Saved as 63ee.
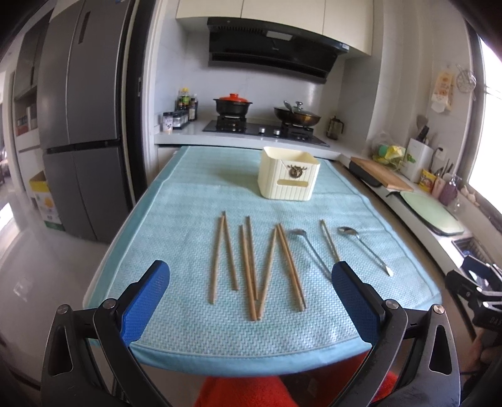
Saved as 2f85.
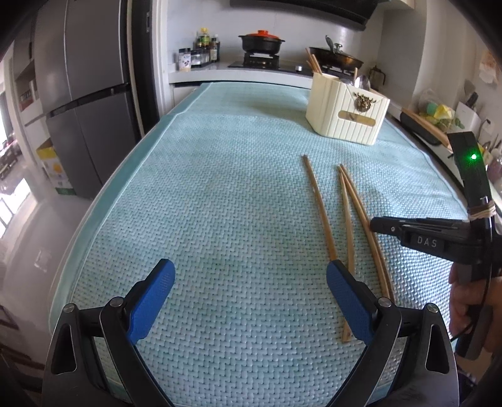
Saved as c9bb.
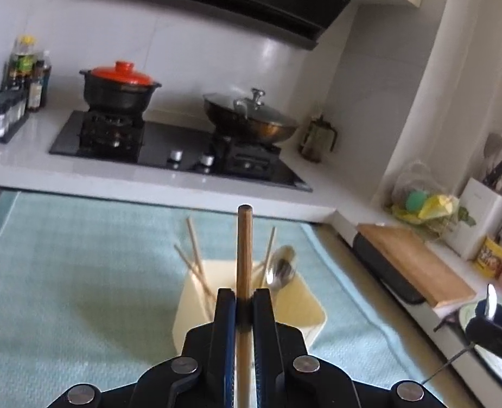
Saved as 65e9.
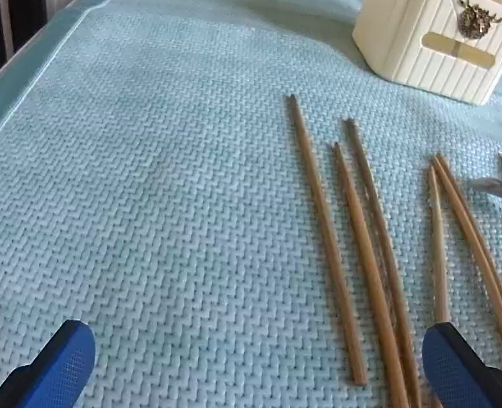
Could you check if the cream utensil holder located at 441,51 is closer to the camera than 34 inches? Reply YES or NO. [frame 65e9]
YES.
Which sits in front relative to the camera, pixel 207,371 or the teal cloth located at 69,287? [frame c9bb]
Pixel 207,371.
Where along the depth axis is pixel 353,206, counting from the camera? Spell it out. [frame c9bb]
Forty inches.
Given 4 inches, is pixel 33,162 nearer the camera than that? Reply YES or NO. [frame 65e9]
NO.
